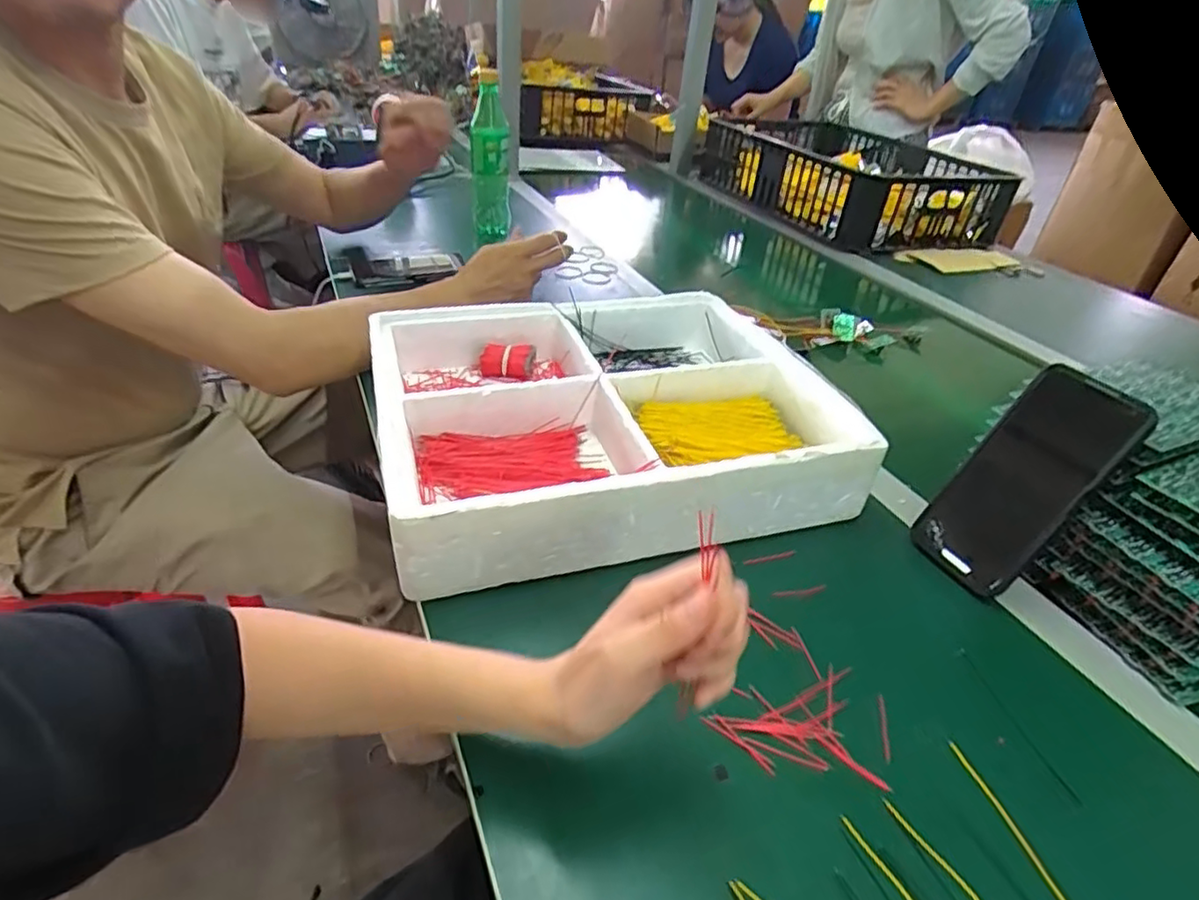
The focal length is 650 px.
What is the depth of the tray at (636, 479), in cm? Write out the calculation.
Edges: (388, 519), (887, 440)
Physical size parallel to the image plane ≈ 45.5 cm
Size in pixels = sqrt((887 - 388)^2 + (519 - 440)^2) = 505 px
Depth = focal length * physical size / size in pixels = 650 * 45.5 / 505 = 58.6 cm
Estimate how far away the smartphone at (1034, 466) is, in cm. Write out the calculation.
Edges: (1112, 388), (944, 569)
Physical size parallel to the image plane ≈ 18.0 cm
Size in pixels = sqrt((1112 - 944)^2 + (569 - 388)^2) = 247 px
Depth = focal length * physical size / size in pixels = 650 * 18.0 / 247 = 47.4 cm
